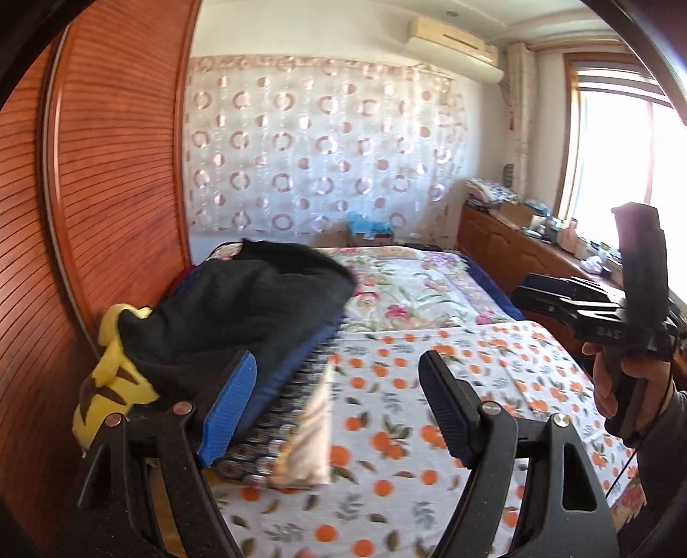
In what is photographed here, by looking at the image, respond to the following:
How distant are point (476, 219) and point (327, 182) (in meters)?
1.264

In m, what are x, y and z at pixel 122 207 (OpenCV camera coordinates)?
(-0.623, -0.239, 0.562)

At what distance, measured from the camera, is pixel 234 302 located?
227 millimetres

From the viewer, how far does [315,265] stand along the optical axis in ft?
1.013

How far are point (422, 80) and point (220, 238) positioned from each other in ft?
6.726

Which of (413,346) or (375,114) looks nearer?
(413,346)

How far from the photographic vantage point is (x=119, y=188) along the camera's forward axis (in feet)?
1.734

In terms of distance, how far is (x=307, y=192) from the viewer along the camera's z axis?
1899 mm

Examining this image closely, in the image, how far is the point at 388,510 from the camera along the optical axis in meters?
0.199

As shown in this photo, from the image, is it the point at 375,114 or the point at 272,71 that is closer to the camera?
the point at 272,71

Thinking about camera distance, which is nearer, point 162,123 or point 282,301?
point 282,301

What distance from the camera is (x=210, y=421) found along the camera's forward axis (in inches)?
2.66

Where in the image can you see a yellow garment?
[107, 386]

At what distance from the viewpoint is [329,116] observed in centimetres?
162.3

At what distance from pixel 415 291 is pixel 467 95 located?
1.863m

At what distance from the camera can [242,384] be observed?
96 mm

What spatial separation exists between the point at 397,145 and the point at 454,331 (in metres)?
1.786

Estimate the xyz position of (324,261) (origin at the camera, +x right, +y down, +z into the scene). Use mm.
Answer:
(-14, -33, 311)
